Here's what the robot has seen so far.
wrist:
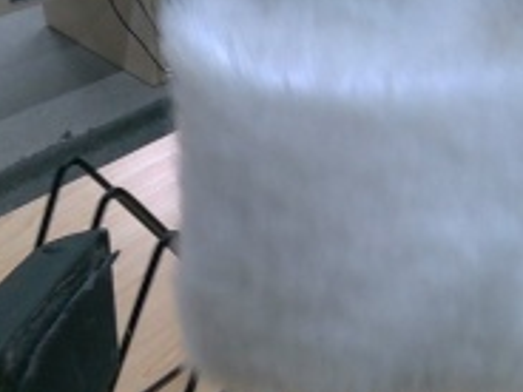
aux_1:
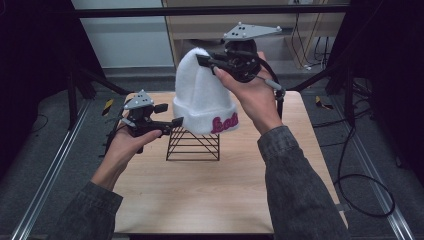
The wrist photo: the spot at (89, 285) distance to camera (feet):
0.3
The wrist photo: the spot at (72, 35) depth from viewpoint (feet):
6.6
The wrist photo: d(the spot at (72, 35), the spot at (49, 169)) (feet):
2.3
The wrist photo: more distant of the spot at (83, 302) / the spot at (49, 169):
spot at (49, 169)
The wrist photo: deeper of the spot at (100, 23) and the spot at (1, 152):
spot at (100, 23)
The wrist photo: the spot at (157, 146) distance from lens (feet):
1.8
